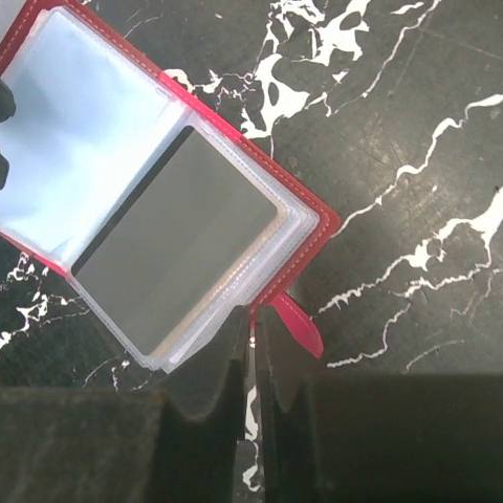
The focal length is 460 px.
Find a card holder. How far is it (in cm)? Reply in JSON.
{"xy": [118, 149], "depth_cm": 19.1}
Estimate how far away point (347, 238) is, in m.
0.195
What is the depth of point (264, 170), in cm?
19.2
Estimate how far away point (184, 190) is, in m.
0.186
